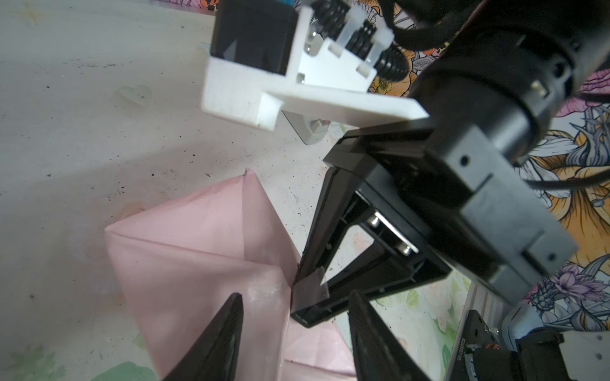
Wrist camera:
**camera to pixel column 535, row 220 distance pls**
6.7 centimetres.

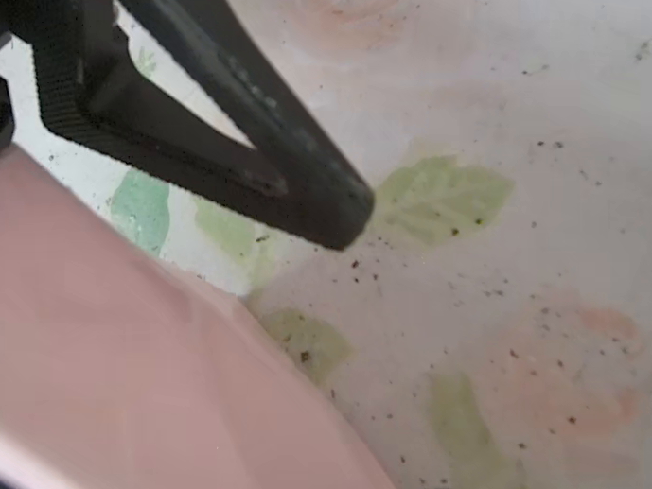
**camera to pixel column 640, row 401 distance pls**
19.0 centimetres.

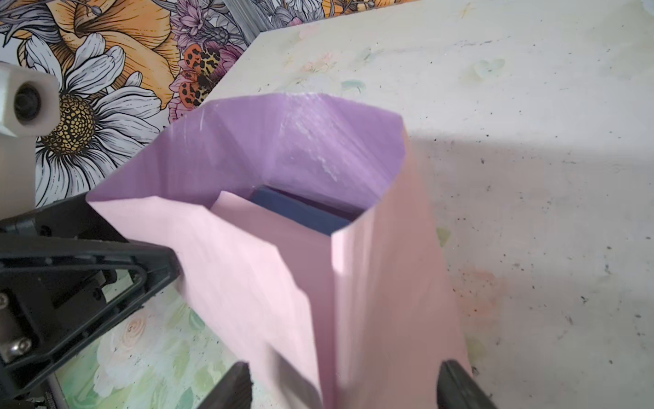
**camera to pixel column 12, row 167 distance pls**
17.5 centimetres.

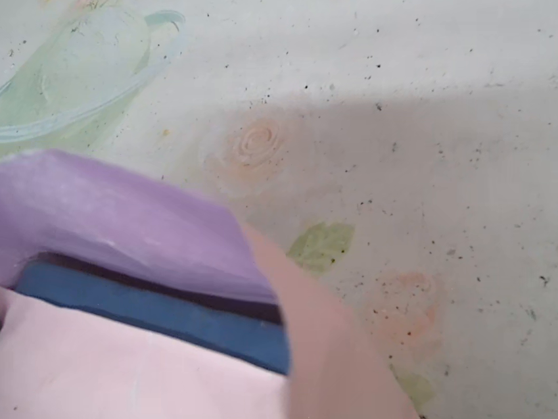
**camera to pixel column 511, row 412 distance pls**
19.0 centimetres.

